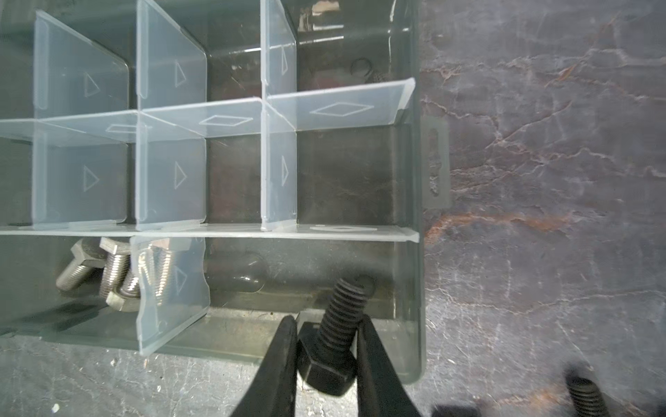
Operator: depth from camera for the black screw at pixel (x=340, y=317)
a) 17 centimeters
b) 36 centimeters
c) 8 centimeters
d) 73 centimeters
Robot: c
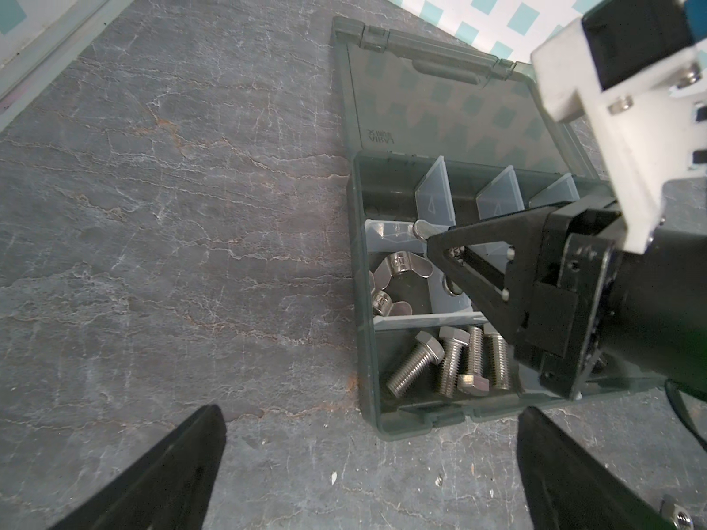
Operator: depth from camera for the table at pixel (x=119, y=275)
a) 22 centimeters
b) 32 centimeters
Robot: a
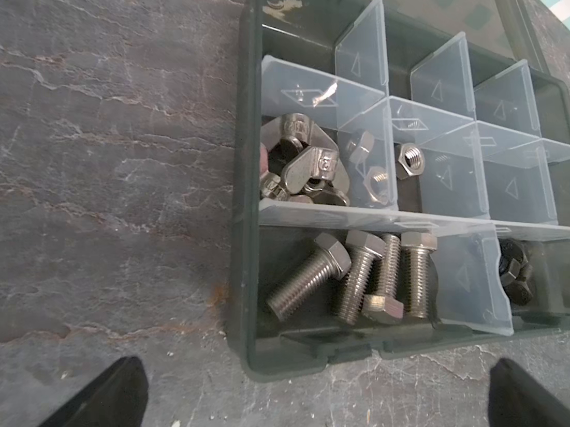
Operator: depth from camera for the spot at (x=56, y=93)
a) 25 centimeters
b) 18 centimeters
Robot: b
